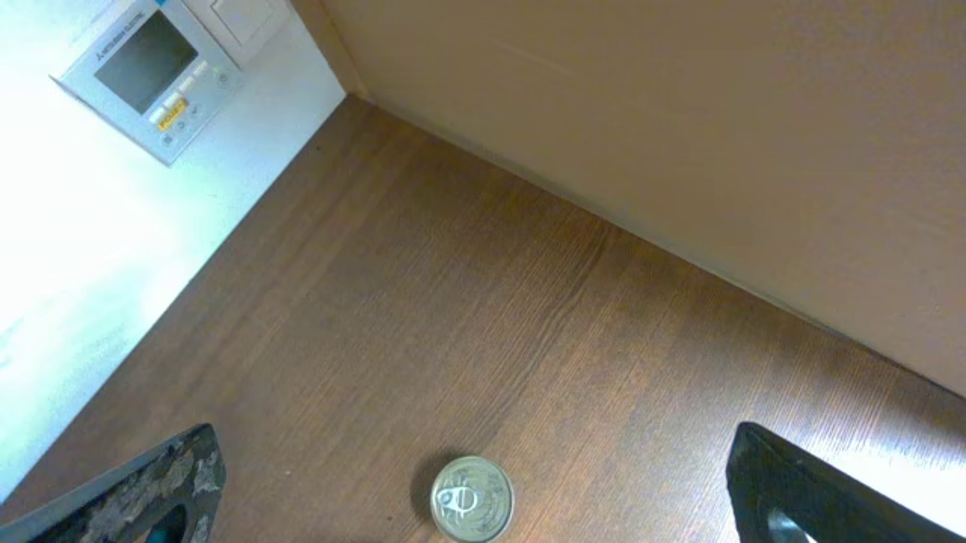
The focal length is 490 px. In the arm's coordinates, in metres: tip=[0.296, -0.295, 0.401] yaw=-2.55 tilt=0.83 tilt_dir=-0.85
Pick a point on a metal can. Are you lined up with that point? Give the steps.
Metal can: at (471, 496)
Going straight down, the gripper lands at: (540, 465)
Gap right in the picture ~ -0.062 m
Gap up in the picture ~ -0.027 m
Picture right, in the arm's axes = (cos(yaw), sin(yaw)) = (cos(-2.55), sin(-2.55)) = (-0.830, -0.558)
Picture up, in the arm's axes = (-sin(yaw), cos(yaw)) = (0.558, -0.830)
Move = gap right * picture right + gap up * picture up = -0.062 * (-0.830, -0.558) + (-0.027) * (0.558, -0.830) = (0.036, 0.057) m
Target = tip + move = (0.296, -0.295) + (0.036, 0.057) = (0.332, -0.238) m
Distance to move = sqrt(0.036**2 + 0.057**2) = 0.067 m
Lined up (within 0.02 m)? 0.067 >= 0.02, so no
